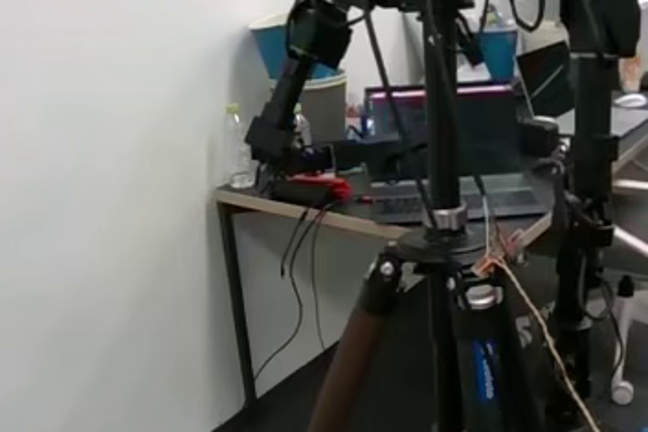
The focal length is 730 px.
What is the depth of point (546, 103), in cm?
222.0
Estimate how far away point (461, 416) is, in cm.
78.7
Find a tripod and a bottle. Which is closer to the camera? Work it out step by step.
Tripod: pixel (480, 364), depth ≈ 69.6 cm
Bottle: pixel (245, 177), depth ≈ 180.7 cm
Depths: 69.6 < 180.7
Answer: tripod
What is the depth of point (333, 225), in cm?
156.5
